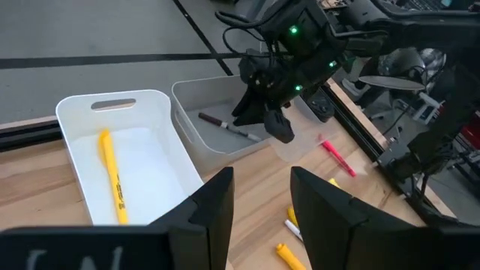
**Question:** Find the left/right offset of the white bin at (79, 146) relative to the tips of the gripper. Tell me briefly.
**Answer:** Roughly 234 millimeters to the left.

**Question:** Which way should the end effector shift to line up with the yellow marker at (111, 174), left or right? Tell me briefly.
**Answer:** Confirmed: left.

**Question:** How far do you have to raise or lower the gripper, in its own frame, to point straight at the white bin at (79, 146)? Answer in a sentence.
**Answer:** Shift 69 millimeters down.

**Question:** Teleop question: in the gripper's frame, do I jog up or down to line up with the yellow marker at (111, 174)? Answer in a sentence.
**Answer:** Shift down.

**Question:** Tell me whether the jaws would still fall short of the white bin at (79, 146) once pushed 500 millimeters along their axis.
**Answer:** no

